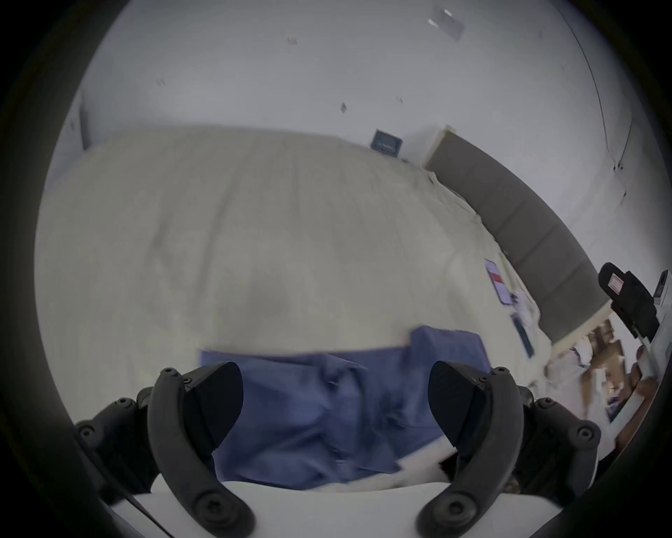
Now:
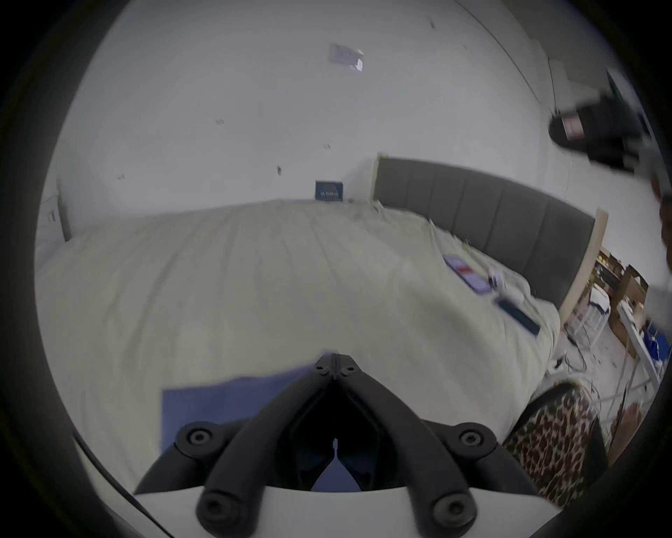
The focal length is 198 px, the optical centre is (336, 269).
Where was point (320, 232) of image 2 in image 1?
[384, 193]
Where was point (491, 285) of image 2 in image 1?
[513, 301]
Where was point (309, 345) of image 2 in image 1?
[383, 317]
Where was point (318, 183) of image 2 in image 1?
[379, 132]
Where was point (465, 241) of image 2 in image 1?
[504, 251]
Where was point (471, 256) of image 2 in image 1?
[505, 268]
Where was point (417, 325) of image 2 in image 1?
[458, 319]
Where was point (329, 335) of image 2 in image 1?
[399, 310]
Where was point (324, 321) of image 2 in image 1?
[395, 296]
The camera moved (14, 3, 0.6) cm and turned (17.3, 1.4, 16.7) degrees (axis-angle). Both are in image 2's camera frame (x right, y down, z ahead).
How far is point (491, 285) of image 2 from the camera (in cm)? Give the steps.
Same point in image 1: (513, 301)
Lens distortion: too large to triangulate
Depth ≈ 44.5 cm
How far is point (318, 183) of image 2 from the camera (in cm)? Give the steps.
Same point in image 1: (379, 132)
Lens distortion: too large to triangulate
Depth ≈ 111.3 cm
